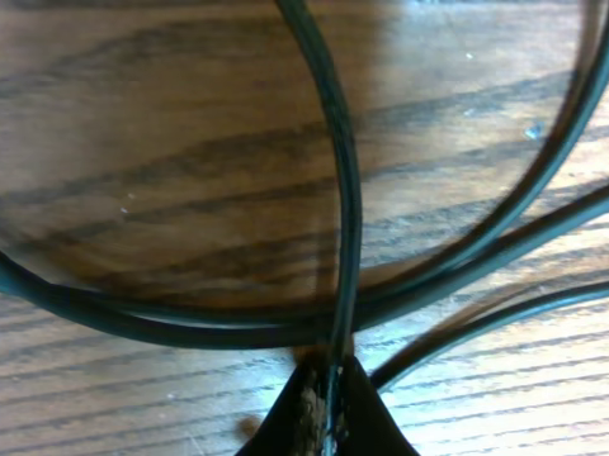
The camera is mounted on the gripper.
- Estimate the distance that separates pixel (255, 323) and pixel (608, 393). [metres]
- About 0.093 m.
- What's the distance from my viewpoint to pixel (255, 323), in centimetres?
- About 8.7 cm.
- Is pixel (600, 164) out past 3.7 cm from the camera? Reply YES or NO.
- YES.
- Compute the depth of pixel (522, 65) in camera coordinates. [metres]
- About 0.067 m.
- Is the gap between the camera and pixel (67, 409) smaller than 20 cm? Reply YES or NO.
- YES.
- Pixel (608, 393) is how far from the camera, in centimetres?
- About 10.1 cm.
